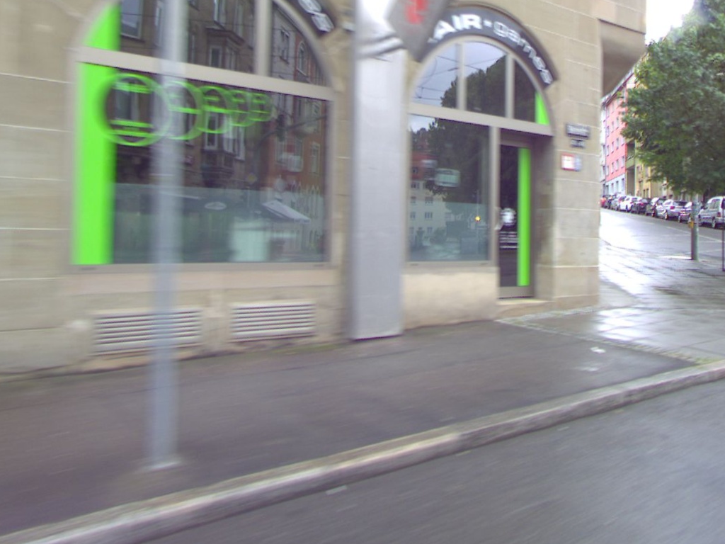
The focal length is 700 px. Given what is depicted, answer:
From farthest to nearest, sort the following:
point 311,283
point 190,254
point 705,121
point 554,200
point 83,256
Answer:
point 705,121, point 554,200, point 311,283, point 190,254, point 83,256

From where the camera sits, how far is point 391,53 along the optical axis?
7.39 metres

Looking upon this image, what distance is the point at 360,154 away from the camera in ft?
23.8

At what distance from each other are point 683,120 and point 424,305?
9.77 meters

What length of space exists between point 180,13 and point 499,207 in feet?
18.8

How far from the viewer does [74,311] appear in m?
5.84

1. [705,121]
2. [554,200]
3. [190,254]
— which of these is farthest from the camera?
[705,121]

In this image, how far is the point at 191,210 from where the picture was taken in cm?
642

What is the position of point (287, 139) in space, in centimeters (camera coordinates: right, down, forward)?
(-83, -142, 780)

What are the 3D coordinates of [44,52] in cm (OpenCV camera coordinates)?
(-254, -169, 558)

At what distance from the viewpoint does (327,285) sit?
7.25 m

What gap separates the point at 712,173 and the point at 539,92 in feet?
24.2

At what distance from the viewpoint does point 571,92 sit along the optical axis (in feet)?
31.0

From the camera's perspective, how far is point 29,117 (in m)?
5.54

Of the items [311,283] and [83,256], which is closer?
[83,256]

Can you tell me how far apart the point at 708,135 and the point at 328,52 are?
10.4 meters

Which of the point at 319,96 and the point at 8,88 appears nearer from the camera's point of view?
the point at 8,88

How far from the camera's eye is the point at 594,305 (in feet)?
31.8

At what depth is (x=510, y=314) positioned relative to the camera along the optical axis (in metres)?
8.88

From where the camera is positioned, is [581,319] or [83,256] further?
[581,319]

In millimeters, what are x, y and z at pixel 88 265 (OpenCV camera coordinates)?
(-2259, -57, 5894)

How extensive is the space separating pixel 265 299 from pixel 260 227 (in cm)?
68

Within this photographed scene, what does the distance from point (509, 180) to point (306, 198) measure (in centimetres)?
378
